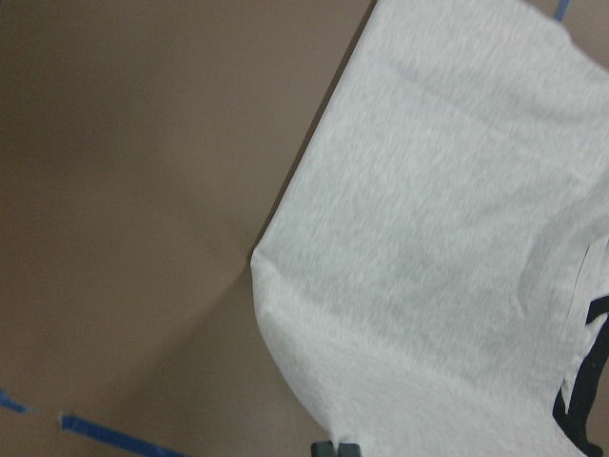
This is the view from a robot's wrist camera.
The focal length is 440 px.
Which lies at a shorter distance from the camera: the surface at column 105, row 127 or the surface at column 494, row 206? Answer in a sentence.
Between the surface at column 105, row 127 and the surface at column 494, row 206, the lens is nearest to the surface at column 105, row 127.
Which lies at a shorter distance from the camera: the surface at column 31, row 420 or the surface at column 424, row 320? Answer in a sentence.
Between the surface at column 31, row 420 and the surface at column 424, row 320, the lens is nearest to the surface at column 31, row 420.
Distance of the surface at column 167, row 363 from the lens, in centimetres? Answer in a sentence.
From the lens, the surface at column 167, row 363 is about 32.9 centimeters away.
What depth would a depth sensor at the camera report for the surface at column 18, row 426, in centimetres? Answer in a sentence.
From the lens, the surface at column 18, row 426 is about 30.2 centimeters away.
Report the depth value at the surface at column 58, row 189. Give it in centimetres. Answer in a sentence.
The range from the camera to the surface at column 58, row 189 is 30.7 centimeters.
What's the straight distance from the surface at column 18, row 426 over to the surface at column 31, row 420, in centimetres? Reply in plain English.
Straight-line distance, the surface at column 18, row 426 to the surface at column 31, row 420: 0.9 centimeters.
